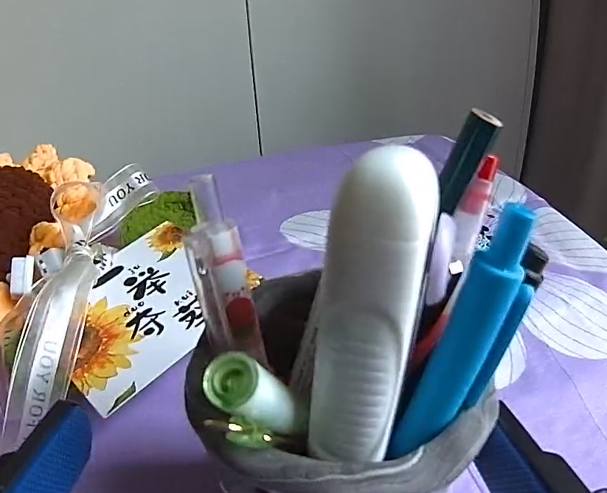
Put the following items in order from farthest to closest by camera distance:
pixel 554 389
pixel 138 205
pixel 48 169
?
pixel 48 169
pixel 138 205
pixel 554 389

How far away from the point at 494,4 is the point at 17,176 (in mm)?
734

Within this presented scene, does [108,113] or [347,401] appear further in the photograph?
[108,113]

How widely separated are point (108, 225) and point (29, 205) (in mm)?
63

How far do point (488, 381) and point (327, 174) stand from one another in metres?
0.336

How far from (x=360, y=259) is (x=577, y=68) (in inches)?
34.03

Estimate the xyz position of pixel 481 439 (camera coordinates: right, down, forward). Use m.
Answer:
(0.037, 0.039, 0.082)

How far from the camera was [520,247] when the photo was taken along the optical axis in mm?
69

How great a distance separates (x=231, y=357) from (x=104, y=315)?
16.3 centimetres

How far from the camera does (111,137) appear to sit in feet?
1.870

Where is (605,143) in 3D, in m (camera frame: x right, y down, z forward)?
(0.540, -0.193, 0.666)

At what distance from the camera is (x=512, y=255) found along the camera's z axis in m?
0.069

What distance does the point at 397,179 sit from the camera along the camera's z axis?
0.063 m

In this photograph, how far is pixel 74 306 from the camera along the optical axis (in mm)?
192

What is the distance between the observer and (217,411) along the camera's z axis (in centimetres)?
8.0

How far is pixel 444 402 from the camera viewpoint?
0.079 metres

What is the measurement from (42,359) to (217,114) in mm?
493

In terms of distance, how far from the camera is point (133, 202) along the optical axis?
28.1 cm

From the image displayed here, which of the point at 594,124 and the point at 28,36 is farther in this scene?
the point at 594,124

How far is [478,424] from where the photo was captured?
0.273 feet

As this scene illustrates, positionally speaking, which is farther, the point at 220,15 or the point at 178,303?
the point at 220,15

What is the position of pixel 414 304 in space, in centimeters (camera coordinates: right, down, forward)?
(1.8, 0.9, 6.9)

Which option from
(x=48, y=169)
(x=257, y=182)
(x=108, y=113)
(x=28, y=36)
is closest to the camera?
(x=48, y=169)
